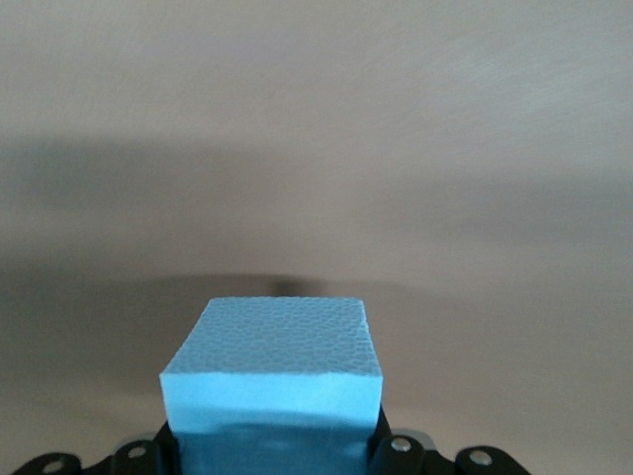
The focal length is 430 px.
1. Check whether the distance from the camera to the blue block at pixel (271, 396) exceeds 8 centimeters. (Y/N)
Y.
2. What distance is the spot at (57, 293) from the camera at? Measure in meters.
0.206
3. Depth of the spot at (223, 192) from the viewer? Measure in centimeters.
19.5
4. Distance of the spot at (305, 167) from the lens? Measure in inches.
7.6
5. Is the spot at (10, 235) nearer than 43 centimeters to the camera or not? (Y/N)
Y.
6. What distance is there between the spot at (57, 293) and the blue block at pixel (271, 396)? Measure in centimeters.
14.8
